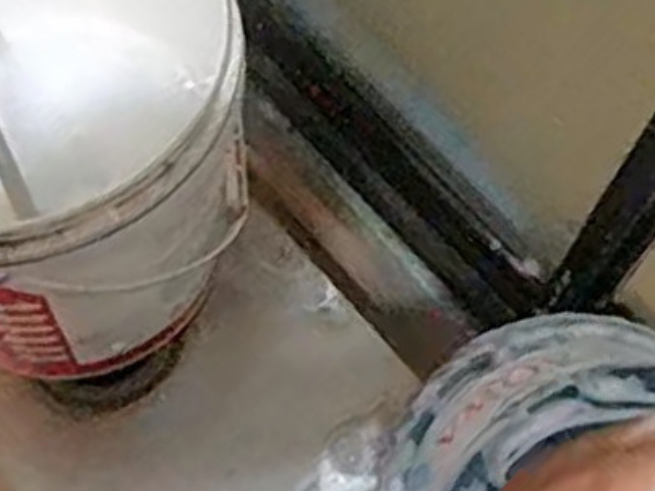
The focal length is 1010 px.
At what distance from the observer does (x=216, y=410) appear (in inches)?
33.54

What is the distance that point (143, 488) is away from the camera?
0.83 meters

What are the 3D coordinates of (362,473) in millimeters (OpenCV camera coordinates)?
(27, 183, 820)

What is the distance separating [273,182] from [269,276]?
12.2 cm

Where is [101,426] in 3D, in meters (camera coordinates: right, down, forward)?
(-0.190, 0.151, 0.841)

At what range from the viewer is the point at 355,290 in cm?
97.1

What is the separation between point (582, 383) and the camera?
570 mm

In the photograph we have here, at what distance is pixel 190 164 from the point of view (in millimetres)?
623

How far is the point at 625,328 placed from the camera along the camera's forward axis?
0.70 m

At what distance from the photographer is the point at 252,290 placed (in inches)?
34.68

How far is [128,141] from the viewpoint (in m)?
0.80

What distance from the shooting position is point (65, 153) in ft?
2.61

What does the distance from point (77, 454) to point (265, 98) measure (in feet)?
1.19

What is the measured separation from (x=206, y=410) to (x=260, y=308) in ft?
0.32

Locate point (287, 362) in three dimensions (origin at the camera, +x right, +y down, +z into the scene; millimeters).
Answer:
(-35, 99, 864)

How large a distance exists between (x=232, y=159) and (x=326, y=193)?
0.19 meters

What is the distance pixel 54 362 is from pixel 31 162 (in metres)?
0.16

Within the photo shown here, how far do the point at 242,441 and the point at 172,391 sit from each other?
0.07 m
